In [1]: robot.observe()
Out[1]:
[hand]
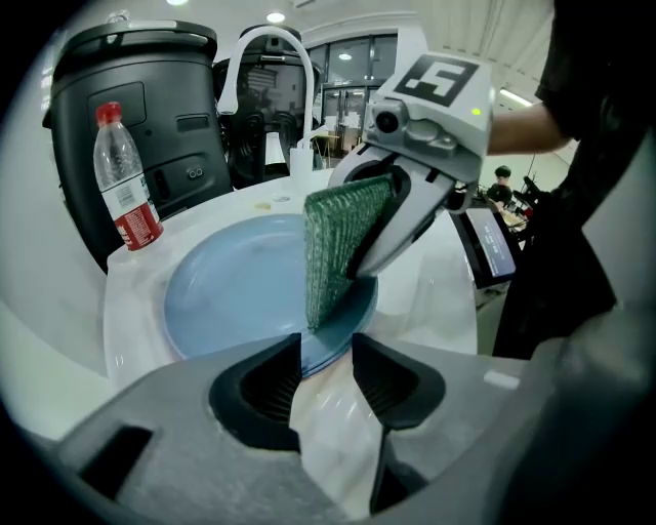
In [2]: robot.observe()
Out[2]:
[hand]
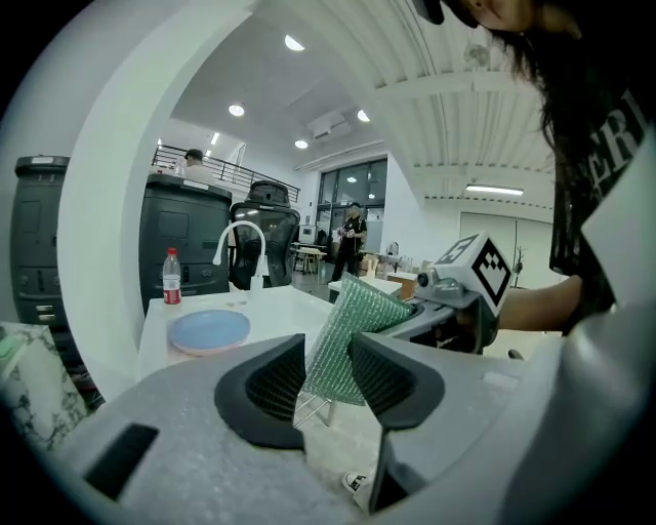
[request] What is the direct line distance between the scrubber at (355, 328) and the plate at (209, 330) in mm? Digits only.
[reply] 525
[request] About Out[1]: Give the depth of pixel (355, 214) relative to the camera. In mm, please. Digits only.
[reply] 101
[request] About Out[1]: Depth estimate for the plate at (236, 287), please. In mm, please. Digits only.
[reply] 173
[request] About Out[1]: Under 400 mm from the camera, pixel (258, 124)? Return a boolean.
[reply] false
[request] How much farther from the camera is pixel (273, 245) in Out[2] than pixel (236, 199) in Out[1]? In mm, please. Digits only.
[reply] 897
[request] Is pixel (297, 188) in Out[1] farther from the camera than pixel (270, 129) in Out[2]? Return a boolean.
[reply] false
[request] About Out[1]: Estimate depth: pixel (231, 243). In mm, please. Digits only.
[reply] 211
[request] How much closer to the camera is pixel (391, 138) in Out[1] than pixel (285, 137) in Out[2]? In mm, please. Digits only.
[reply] 5093
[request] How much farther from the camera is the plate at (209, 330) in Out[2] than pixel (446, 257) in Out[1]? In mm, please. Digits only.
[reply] 164
